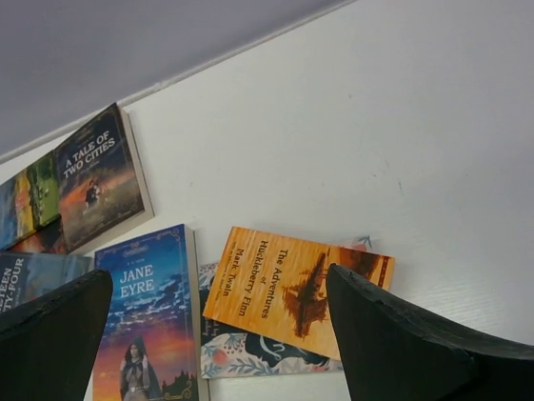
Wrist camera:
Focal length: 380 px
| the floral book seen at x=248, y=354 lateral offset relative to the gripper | Right by 1 in. |
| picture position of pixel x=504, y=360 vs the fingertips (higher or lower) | Lower. |
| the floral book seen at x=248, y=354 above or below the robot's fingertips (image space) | Below. |
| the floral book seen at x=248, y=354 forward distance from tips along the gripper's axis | 3 in. |
